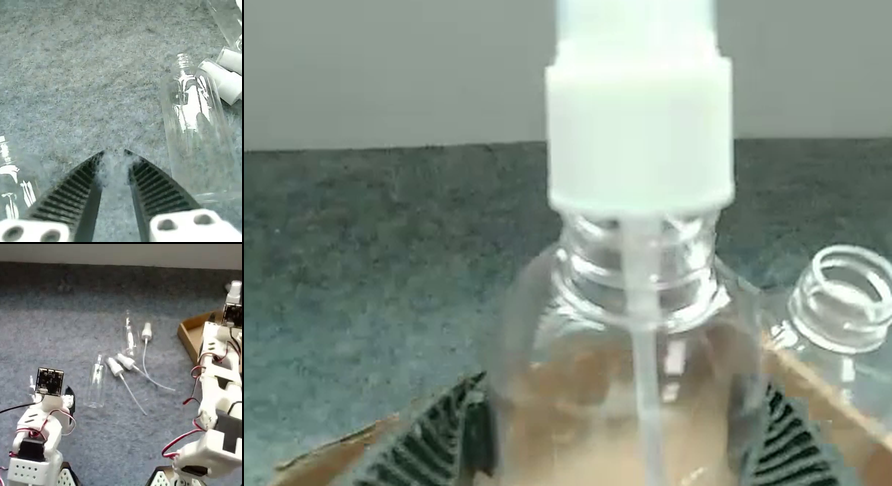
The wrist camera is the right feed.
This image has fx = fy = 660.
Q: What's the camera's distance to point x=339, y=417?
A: 22.3 cm.
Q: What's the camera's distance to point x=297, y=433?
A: 21.8 cm.
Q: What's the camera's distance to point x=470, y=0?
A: 30.3 cm.
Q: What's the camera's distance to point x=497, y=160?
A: 34.3 cm.
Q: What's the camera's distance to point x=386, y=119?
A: 33.5 cm.
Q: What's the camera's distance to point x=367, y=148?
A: 34.0 cm.
